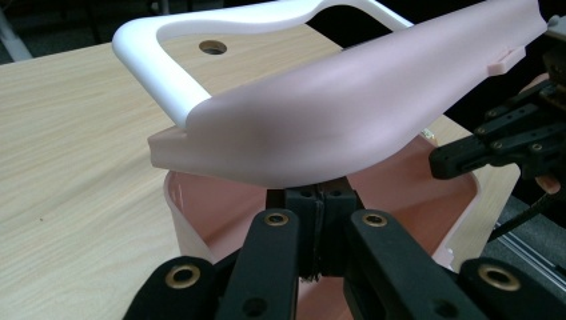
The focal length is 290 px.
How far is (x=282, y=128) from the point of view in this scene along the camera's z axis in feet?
0.250

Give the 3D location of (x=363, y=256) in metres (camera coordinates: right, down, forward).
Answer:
(0.018, 0.022, 0.065)

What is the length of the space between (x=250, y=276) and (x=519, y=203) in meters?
1.720

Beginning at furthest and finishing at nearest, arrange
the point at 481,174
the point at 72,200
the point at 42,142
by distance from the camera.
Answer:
the point at 481,174, the point at 42,142, the point at 72,200

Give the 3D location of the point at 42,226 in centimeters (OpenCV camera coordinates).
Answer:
(-22.7, 6.2, 27.1)

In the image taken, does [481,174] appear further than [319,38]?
No

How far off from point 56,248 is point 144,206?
0.265 ft

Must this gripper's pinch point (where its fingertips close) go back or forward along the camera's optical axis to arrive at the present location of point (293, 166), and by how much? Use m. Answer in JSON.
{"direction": "back", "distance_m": 0.033}

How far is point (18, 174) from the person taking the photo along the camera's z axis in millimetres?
298

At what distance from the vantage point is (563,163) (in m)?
0.215

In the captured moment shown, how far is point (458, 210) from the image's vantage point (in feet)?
0.781

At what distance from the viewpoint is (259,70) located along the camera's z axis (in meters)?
0.504

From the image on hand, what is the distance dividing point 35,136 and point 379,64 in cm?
39.9

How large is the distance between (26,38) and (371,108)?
72.57 inches

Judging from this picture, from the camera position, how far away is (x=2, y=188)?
0.936 feet

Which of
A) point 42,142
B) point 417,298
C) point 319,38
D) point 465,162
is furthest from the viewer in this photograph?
point 319,38

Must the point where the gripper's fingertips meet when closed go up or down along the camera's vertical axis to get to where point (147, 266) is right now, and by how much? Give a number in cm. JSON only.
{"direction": "down", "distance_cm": 9.1}

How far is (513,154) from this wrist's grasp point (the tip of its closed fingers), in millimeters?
197

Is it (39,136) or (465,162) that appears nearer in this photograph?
(465,162)

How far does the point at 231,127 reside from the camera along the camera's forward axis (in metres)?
0.085

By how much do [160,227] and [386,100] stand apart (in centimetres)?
27.4

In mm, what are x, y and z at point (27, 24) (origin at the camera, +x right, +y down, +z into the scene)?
(-1240, -658, 1398)

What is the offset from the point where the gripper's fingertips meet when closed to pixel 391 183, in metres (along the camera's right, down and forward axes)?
(0.105, 0.017, 0.193)

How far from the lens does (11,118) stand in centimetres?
34.0

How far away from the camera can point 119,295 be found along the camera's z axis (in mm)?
249

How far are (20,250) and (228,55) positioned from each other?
396 millimetres

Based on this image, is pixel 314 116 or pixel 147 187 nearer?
pixel 314 116
